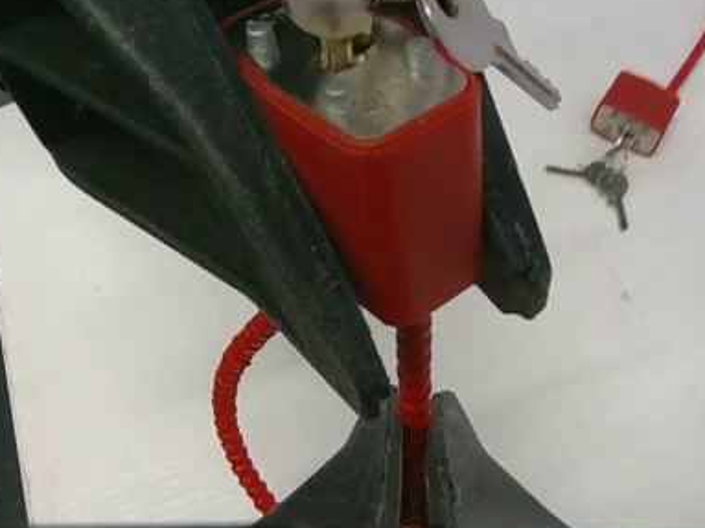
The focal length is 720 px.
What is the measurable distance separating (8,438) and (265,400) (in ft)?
0.32

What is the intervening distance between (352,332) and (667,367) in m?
0.22

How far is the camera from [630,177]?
33.0 centimetres

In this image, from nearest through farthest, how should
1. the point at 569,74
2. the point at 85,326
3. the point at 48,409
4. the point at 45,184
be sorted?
the point at 48,409 < the point at 85,326 < the point at 45,184 < the point at 569,74

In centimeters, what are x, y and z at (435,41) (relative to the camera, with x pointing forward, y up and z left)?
(8.3, 2.5, -1.0)

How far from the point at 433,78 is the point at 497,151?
0.02 meters

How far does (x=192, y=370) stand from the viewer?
0.27 meters

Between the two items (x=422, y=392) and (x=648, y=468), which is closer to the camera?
(x=422, y=392)

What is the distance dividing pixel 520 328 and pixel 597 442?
0.05 meters

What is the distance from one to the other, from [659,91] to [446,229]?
29.6 cm

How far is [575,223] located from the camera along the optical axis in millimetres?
313

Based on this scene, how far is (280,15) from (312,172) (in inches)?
0.84

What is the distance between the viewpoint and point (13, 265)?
30.0 cm

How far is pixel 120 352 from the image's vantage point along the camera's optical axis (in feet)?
0.91

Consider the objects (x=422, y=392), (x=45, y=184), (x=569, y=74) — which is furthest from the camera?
(x=569, y=74)

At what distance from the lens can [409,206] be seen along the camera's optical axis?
3.15 inches

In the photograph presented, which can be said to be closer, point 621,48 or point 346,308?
point 346,308

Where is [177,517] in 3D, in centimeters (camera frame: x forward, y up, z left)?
(23.9, -8.5, 5.8)

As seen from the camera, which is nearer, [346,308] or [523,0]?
[346,308]

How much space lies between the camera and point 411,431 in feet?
0.37

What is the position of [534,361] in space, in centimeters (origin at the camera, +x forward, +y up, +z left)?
(27.3, -3.8, -7.1)

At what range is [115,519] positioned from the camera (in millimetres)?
239

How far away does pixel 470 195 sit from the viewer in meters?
0.09
